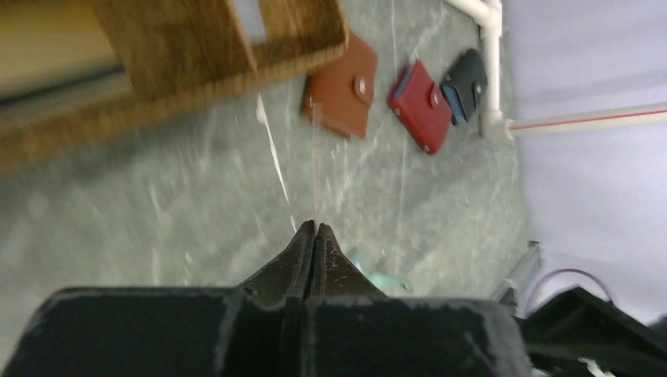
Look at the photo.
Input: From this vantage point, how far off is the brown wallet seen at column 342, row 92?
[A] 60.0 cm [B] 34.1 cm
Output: [B]
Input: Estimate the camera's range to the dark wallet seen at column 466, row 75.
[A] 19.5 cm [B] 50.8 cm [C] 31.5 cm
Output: [B]
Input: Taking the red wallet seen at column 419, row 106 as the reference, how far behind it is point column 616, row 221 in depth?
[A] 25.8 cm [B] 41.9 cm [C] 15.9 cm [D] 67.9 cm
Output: [A]
